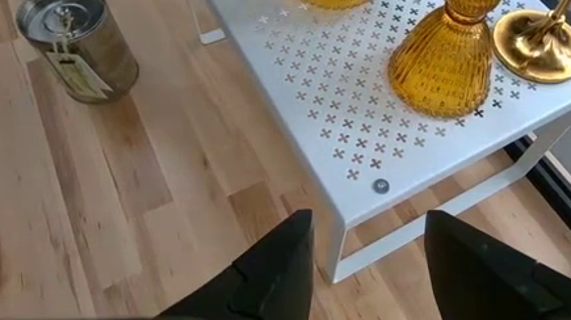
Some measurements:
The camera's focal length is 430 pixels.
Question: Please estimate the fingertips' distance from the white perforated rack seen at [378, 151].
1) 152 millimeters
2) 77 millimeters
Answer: 1

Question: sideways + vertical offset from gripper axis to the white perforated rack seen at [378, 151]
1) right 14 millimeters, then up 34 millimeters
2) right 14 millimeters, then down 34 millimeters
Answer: 2

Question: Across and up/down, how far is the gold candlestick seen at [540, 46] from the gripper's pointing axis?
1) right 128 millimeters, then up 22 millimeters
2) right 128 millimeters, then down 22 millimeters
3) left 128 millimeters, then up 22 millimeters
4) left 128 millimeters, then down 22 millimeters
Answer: 1

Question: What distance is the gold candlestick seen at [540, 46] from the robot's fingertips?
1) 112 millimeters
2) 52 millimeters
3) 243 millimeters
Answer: 3

